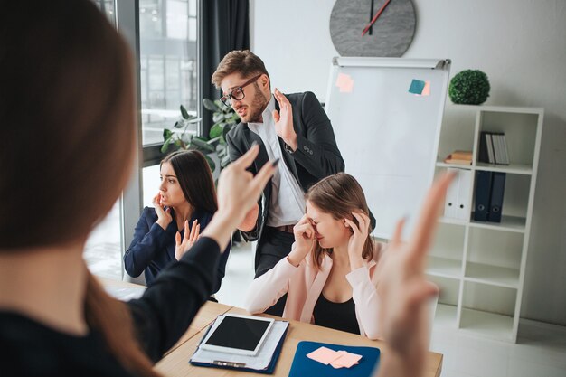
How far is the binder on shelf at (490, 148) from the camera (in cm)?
309.8
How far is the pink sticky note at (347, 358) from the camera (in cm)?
143.5
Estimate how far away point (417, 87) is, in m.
3.121
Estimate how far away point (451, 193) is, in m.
3.131
